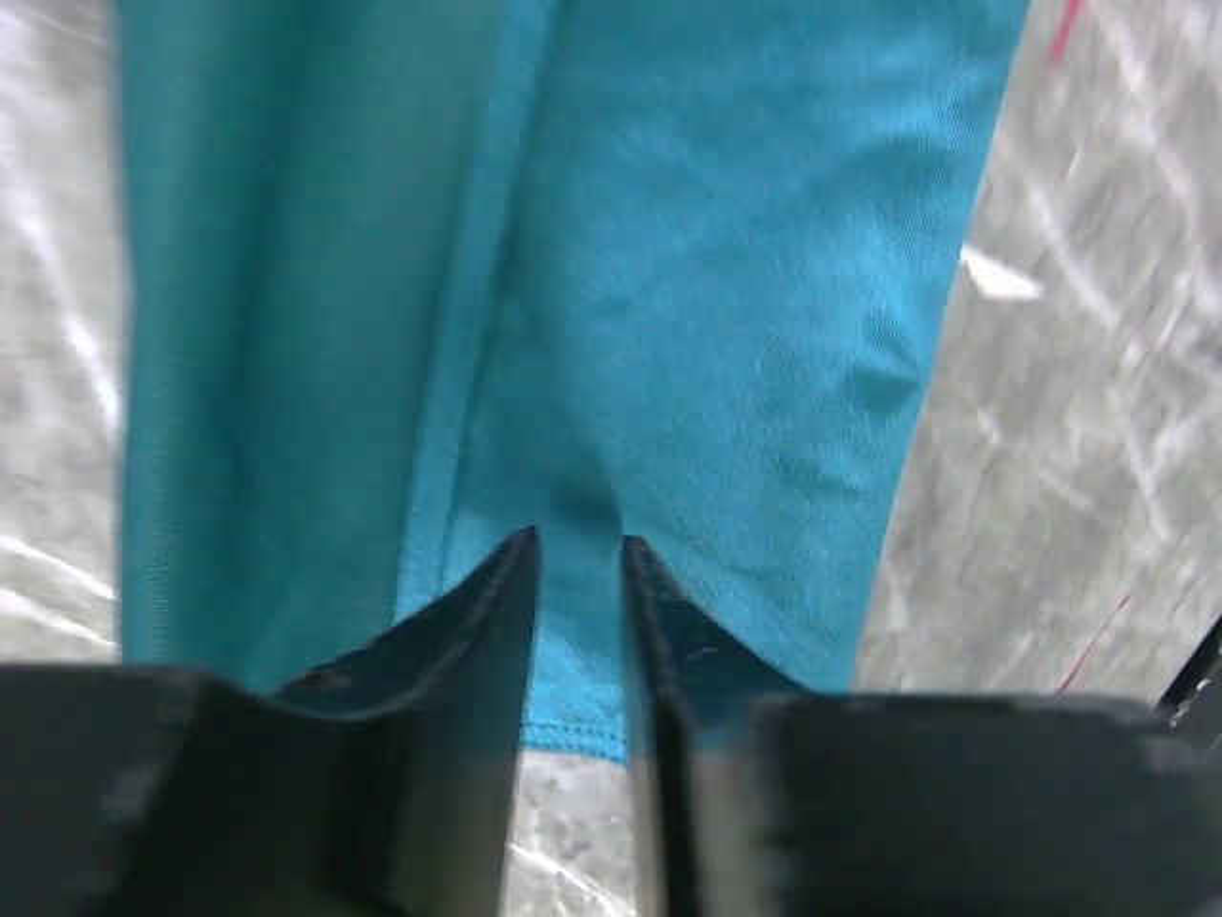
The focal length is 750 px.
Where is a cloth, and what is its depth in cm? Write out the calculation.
Position in the image: (587, 268)
Endpoints: (132, 379), (927, 379)
Size in the image = 927 - 132 = 795 px
Real size ≈ 16.4 cm
Distance from the camera = focal length × real size / size in the image = 750 × 16.4 / 795 = 15.5 cm
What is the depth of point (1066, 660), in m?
0.204
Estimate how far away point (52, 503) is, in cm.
15.4
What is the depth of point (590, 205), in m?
0.143
